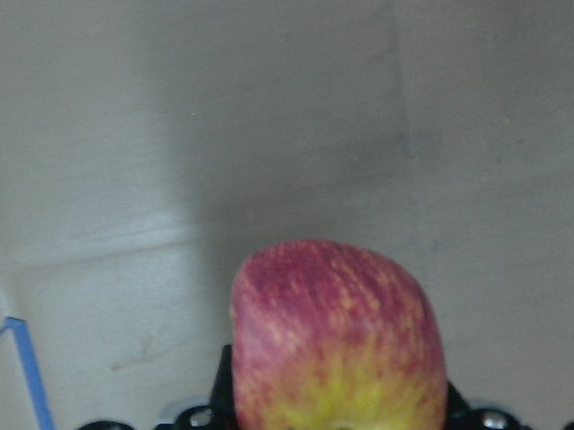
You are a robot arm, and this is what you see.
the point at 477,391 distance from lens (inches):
9.0
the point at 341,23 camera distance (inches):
8.0
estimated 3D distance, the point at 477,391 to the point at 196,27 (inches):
8.0
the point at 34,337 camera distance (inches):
8.7
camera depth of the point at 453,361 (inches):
8.9
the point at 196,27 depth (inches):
7.9
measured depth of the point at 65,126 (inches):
8.1
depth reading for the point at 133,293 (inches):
8.6
